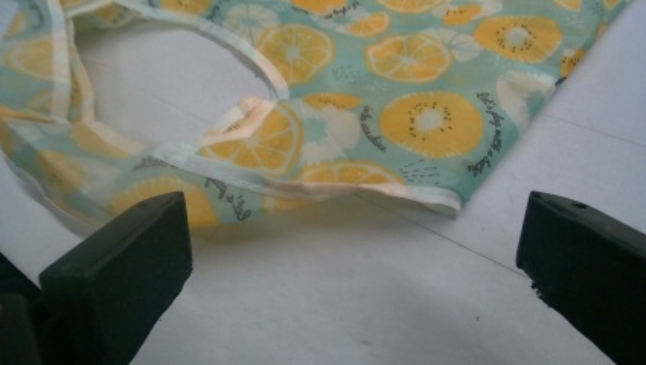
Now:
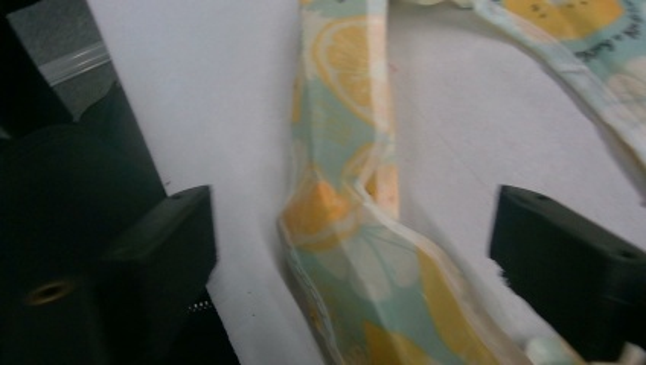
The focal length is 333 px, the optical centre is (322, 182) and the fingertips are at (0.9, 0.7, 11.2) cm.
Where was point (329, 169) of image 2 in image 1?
[9, 102]
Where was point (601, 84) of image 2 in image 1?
[220, 27]
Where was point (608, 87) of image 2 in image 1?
[224, 27]
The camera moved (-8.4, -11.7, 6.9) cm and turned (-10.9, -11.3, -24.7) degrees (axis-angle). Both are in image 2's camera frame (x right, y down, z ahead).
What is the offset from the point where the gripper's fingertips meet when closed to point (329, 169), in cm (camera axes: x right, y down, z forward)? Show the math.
In image 1: (9, 102)
Lens distortion: small
Corrected for the turn = (9, 102) rotated by (10.9, 11.3, 24.7) degrees = (159, -59)
Disparity in y = -59 - 169 = -228 px
Pixels from centre = -59 - 182 = -241 px
Depth = (focal length * move down - pixels from centre * move ahead) / disparity = (333 * (-11.7) - (-241) * 6.9) / (-228) = (-3896.1 - (-1662.9)) / (-228) = -2233.2 / (-228) = 9.8 cm
Right of the camera = (x - centre x) * depth / focal length = (329 - 322) * 9.8 / 333 = 0.2 cm
Down from the camera = (y - centre y) * depth / focal length = (169 - 182) * 9.8 / 333 = -0.4 cm
Offset = (right, down, depth) - fingertips = (0.2, -0.4, 9.8) - (0.9, 0.7, 11.2) = (-0.7, -1.1, -1.4) cm
Between the fingers? maybe
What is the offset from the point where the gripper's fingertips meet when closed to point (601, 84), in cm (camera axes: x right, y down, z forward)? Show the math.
In image 1: (220, 27)
Lens distortion: small
Corrected for the turn = (220, 27) rotated by (10.9, 11.3, 24.7) degrees = (373, -71)
Disparity in x = 373 - 601 = -228 px
Pixels from centre = 373 - 322 = 51 px
Depth = (focal length * move right - pixels from centre * move ahead) / disparity = (333 * (-8.4) - 51 * 6.9) / (-228) = (-2797.2 - 351.9) / (-228) = -3149.1 / (-228) = 13.8 cm
Right of the camera = (x - centre x) * depth / focal length = (601 - 322) * 13.8 / 333 = 11.6 cm
Down from the camera = (y - centre y) * depth / focal length = (84 - 182) * 13.8 / 333 = -4.1 cm
Offset = (right, down, depth) - fingertips = (11.6, -4.1, 13.8) - (0.9, 0.7, 11.2) = (10.7, -4.8, 2.6) cm
Between the fingers? no
